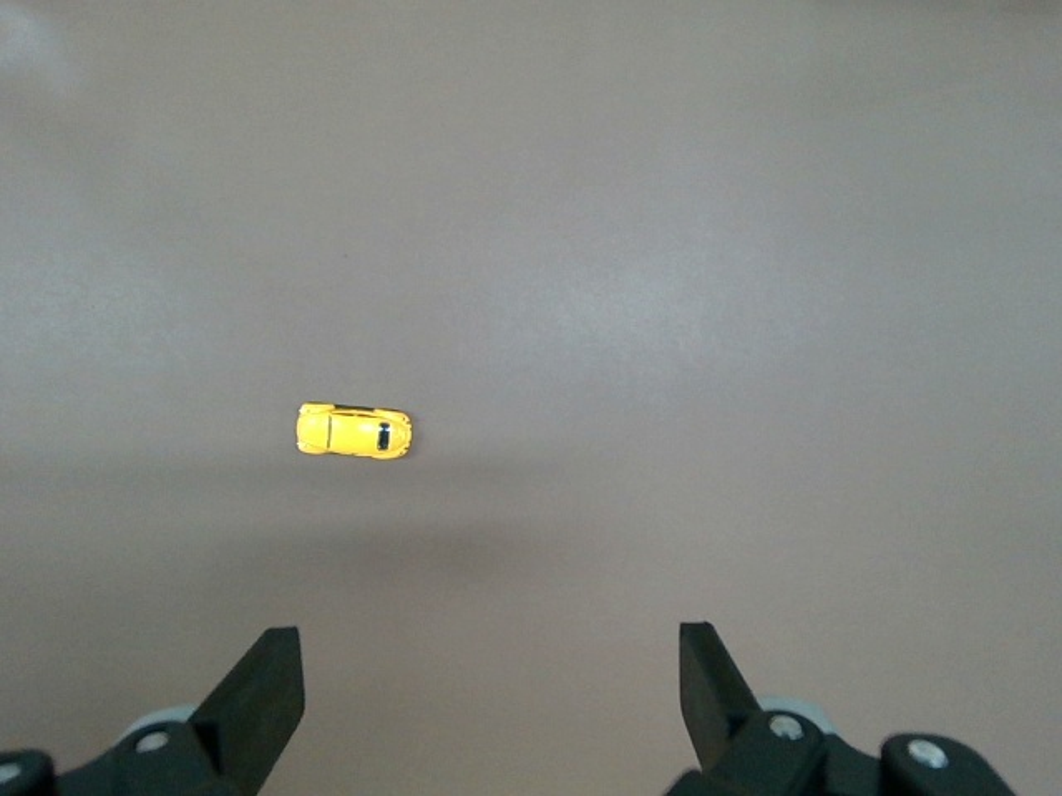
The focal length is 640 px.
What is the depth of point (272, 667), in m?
0.132
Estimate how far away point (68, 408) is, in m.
0.613
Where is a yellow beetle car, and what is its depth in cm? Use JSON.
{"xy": [341, 430], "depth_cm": 57.7}
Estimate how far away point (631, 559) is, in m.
0.619
